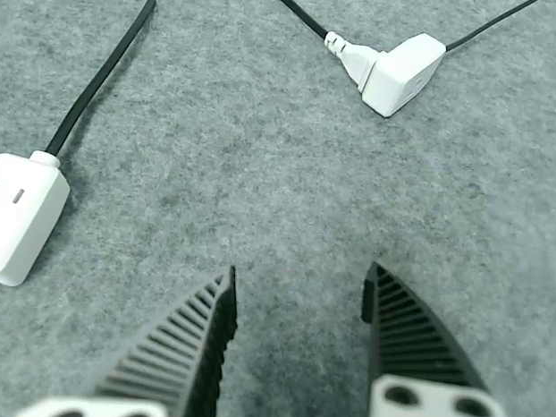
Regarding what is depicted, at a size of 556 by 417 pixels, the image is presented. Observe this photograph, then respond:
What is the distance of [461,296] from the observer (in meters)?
0.172

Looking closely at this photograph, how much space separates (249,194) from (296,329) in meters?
0.058

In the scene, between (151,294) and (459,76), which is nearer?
(151,294)

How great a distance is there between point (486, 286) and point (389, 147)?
0.074 metres

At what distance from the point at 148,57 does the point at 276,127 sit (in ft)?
0.237

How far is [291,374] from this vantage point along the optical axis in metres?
0.152

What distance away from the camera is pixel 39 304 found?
14.6cm

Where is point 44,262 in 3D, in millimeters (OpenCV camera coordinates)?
(-88, 20, 152)

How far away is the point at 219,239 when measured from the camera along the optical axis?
0.164 metres

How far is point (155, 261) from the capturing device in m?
0.157

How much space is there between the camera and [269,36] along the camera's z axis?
21.3 centimetres

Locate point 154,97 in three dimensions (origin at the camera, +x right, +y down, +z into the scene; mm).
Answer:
(-57, -51, 185)

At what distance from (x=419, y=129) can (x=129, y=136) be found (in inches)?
5.35

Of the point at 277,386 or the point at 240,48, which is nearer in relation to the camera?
the point at 277,386

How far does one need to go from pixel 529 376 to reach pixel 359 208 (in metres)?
0.094

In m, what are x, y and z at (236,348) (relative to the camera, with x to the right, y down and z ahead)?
(-0.016, 0.053, 0.152)

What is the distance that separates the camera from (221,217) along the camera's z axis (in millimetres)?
167

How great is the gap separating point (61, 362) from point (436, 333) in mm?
124

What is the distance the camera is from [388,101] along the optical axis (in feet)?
0.630

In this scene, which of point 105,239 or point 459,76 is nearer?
point 105,239

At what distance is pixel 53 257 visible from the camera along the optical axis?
153 millimetres
